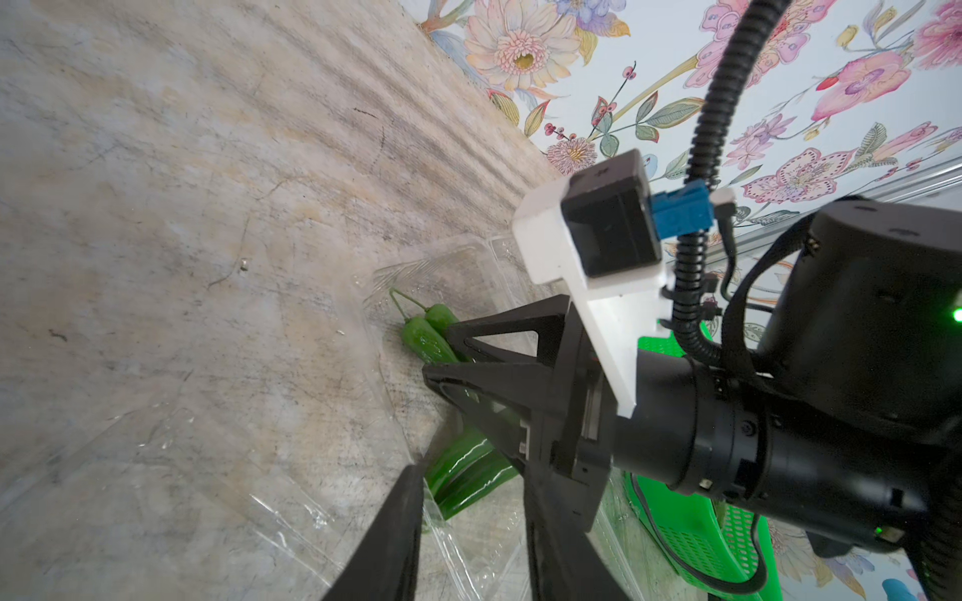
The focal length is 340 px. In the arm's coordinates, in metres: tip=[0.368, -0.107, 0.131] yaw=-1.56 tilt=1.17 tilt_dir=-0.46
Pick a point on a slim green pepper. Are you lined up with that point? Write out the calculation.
Slim green pepper: pixel (476, 491)
Where the gripper would land if lowered vertically: (301, 485)
Error right in the image ≈ 0.080 m
Error up in the image ≈ -0.003 m
Image right, in the arm's axes = (cos(yaw), sin(yaw)) = (cos(-1.56), sin(-1.56)) = (0.011, -1.000)
Image up, in the arm's axes = (-sin(yaw), cos(yaw)) = (1.000, 0.011)
Move = error right × image right + error up × image up = 0.080 × (0.011, -1.000) + (-0.003) × (1.000, 0.011) = (-0.002, -0.080) m
Target = tip + move = (0.368, -0.107) + (-0.002, -0.080) = (0.366, -0.187) m
Distance to move = √((-0.002)² + (-0.080)²) = 0.080 m
Lined up (within 0.02 m)? 0.080 ≥ 0.02, so no
